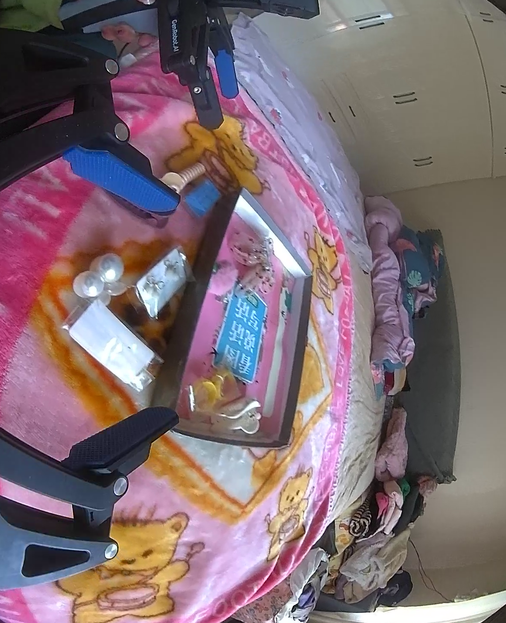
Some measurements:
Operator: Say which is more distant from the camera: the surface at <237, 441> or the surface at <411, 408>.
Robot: surface at <411, 408>
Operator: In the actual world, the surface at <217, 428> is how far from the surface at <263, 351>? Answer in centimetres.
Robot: 14.6
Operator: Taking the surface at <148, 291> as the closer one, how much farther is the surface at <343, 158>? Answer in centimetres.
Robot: 102.5
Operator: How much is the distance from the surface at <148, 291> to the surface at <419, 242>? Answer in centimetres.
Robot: 185.2
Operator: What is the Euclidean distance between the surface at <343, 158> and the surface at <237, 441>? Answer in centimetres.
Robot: 149.7
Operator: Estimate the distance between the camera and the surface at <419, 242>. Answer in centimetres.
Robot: 150.8
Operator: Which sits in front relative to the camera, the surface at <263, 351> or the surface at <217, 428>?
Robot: surface at <217, 428>
